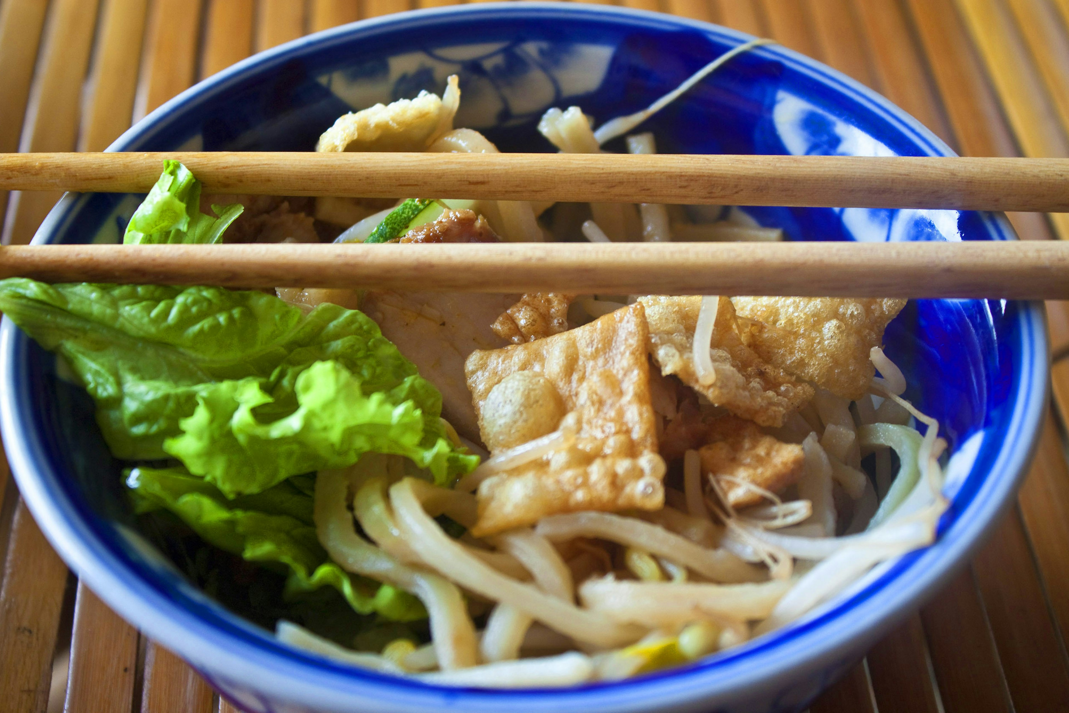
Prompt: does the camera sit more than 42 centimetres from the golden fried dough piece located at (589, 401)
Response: no

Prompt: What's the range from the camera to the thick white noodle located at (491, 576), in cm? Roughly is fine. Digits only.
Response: 17

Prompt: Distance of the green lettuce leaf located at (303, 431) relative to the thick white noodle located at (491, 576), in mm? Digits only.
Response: 36

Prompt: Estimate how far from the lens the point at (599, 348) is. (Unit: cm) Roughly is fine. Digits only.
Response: 19

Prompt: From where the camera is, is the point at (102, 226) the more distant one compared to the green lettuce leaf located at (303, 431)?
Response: yes

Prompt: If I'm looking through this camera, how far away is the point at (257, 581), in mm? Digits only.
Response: 189

